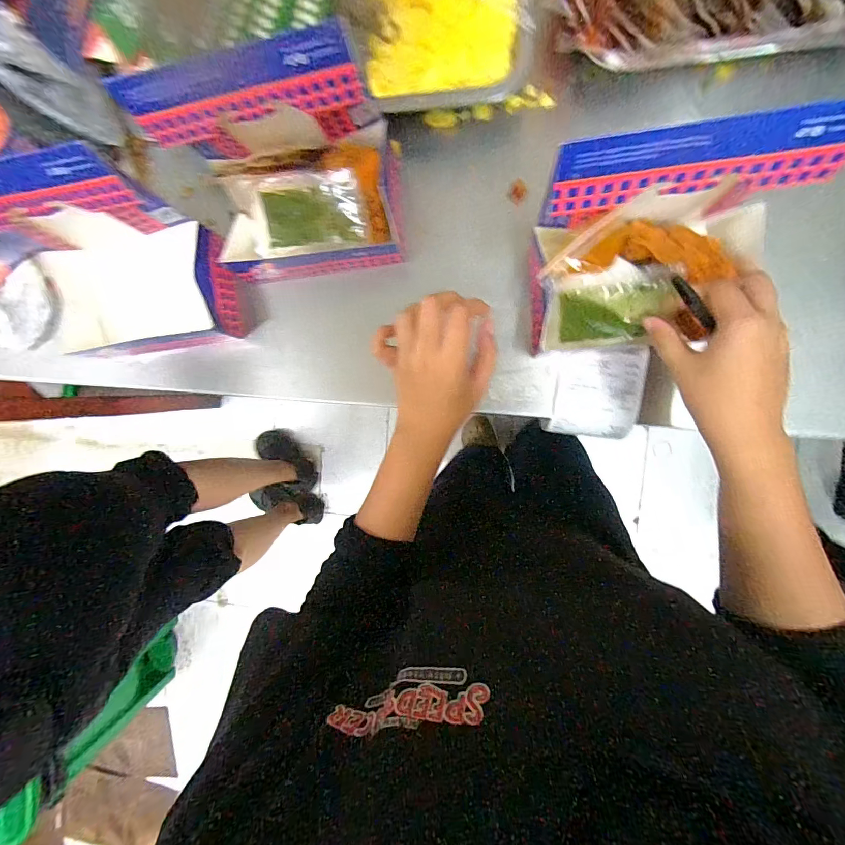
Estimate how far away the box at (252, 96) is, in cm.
33.8
